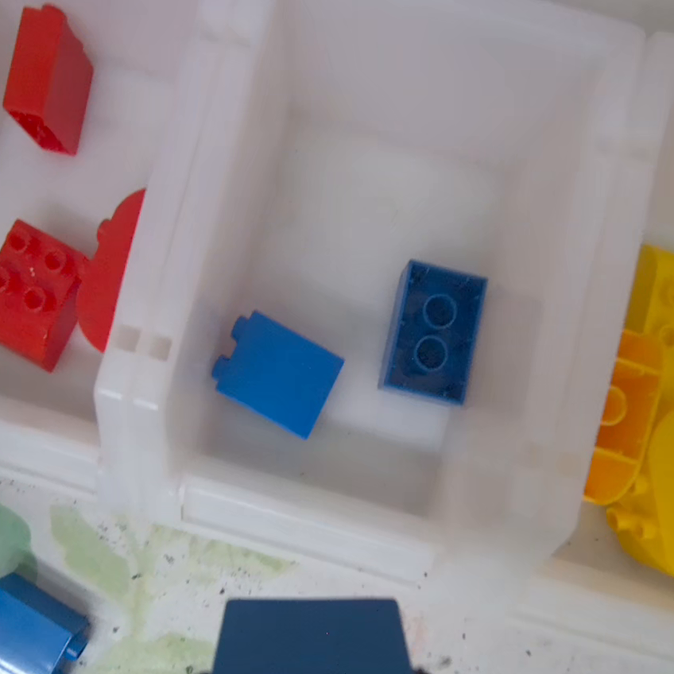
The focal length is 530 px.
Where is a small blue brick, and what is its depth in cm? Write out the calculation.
Pixel: (276, 373)
Edges: (234, 349), (326, 399)
Span in pixels = sqrt((326 - 234)^2 + (399 - 349)^2) = 105 px
True span ≈ 3.9 cm
Depth = focal length * true span / span in pixels = 530 * 3.9 / 105 = 19.7 cm
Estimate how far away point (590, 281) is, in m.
0.159
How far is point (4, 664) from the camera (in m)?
0.208
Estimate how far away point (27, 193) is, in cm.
23.2
